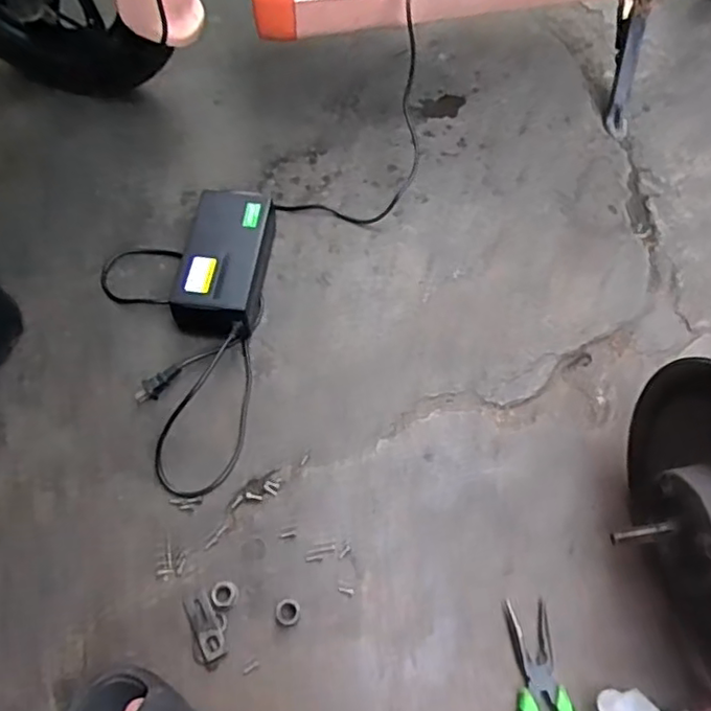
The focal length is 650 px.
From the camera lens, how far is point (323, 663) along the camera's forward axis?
1.946ft

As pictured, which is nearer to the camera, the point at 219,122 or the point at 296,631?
the point at 296,631

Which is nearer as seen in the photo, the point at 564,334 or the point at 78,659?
the point at 78,659

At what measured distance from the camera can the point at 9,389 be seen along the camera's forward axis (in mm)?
684

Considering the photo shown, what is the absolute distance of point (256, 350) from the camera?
0.724 meters

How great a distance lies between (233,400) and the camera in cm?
70.2

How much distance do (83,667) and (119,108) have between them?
2.188ft

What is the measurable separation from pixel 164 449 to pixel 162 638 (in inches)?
7.19

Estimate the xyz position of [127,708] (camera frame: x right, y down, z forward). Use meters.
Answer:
(-0.194, 0.299, 0.550)

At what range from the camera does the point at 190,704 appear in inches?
22.90

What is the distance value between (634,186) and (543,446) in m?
0.376

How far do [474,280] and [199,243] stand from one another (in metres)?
0.318

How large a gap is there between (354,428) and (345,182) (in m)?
0.322

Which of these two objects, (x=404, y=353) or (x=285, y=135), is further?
(x=285, y=135)

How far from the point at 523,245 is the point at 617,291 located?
12.2 centimetres

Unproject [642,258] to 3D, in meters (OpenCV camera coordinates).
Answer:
(0.346, -0.117, 0.783)

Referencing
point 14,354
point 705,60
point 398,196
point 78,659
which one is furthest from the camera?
point 705,60

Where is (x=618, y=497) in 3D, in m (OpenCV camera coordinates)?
(0.269, 0.145, 0.663)

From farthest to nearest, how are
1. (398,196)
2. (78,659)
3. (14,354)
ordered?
(398,196) > (14,354) > (78,659)

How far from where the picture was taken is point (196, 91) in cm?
87.4

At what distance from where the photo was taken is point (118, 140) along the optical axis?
83.4 centimetres

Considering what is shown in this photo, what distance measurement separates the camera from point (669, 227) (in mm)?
805

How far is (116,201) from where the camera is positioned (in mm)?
797
